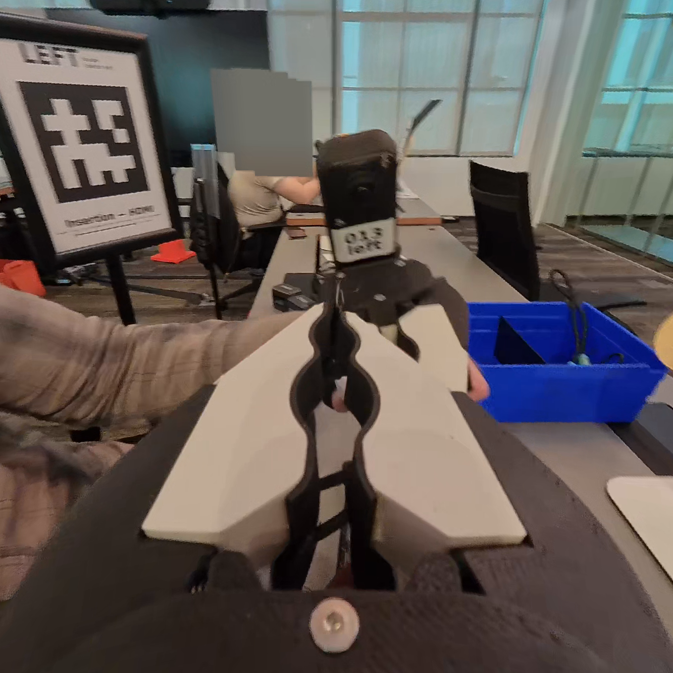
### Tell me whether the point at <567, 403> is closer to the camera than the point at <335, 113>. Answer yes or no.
yes

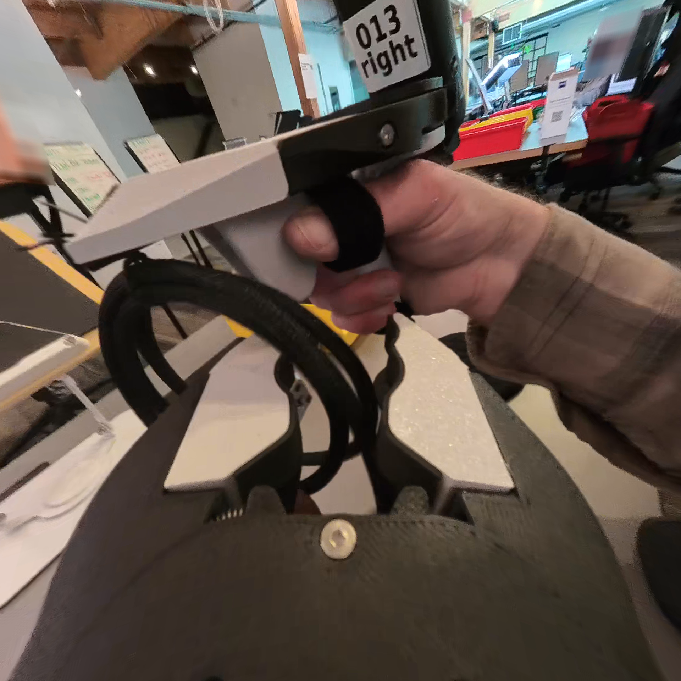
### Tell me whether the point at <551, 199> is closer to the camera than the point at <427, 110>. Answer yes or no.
no

